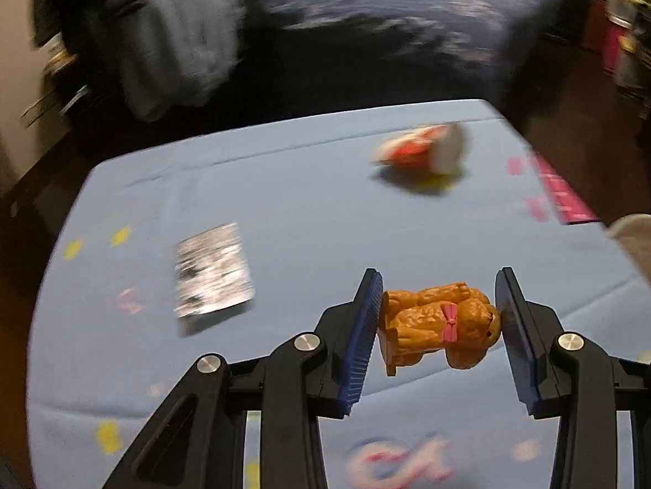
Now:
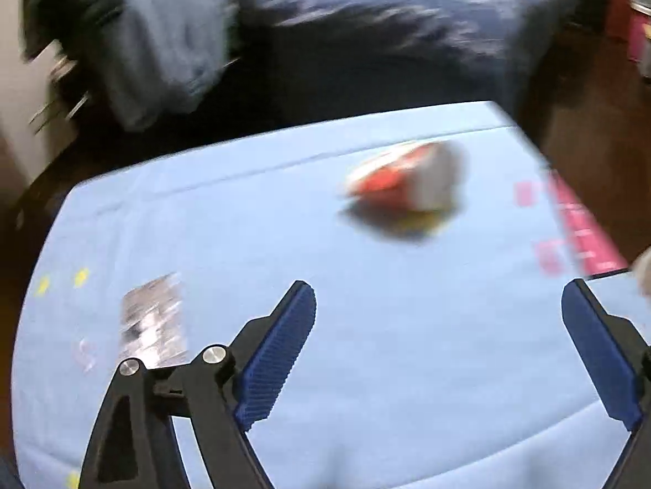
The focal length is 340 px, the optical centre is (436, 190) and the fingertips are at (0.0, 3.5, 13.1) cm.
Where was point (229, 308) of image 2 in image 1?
[286, 247]
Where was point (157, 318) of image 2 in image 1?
[215, 259]
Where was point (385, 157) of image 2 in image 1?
[407, 135]
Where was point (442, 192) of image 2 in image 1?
[454, 161]
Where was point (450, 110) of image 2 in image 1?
[451, 105]
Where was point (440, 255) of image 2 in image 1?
[454, 208]
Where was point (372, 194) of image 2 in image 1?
[401, 161]
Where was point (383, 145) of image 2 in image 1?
[397, 130]
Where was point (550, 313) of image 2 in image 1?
[538, 248]
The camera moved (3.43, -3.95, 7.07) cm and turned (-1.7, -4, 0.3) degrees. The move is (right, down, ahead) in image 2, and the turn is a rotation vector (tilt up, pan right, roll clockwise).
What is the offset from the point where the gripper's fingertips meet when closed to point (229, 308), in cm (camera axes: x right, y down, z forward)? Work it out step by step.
Match in image 1: (286, 247)
Lens distortion: too large to triangulate
Estimated depth ~ 18.3 cm
Right of the camera ~ -13.6 cm
Down from the camera ~ 7.7 cm
Offset = (right, down, depth) - fingertips = (-13.6, 7.7, 18.3) - (0.0, 3.5, 13.1) = (-13.6, 4.2, 5.2) cm
Would the fingertips close on that exact spot? no
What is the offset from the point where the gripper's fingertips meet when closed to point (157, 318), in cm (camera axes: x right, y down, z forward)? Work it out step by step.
Match in image 1: (215, 259)
Lens distortion: too large to triangulate
Estimated depth ~ 16.6 cm
Right of the camera ~ -19.7 cm
Down from the camera ~ 9.0 cm
Offset = (right, down, depth) - fingertips = (-19.7, 9.0, 16.6) - (0.0, 3.5, 13.1) = (-19.7, 5.5, 3.5) cm
Would the fingertips close on that exact spot? no
